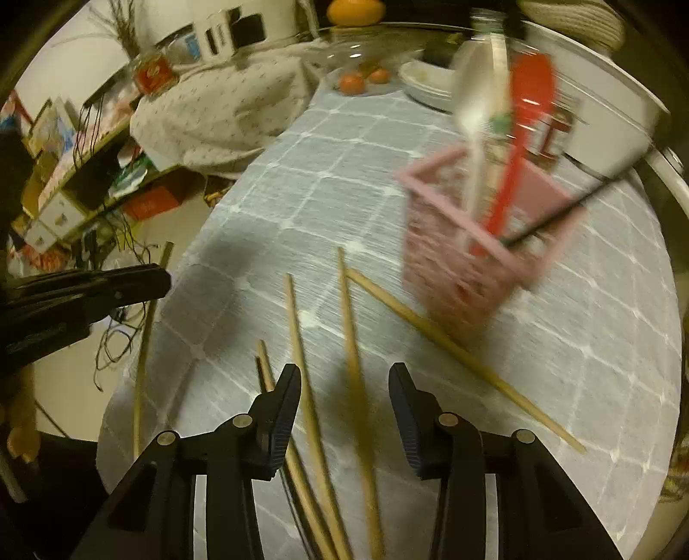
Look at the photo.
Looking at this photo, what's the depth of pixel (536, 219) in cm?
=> 12
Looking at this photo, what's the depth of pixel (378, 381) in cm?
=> 16
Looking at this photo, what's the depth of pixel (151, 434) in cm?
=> 16
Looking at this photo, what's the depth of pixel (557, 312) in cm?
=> 16
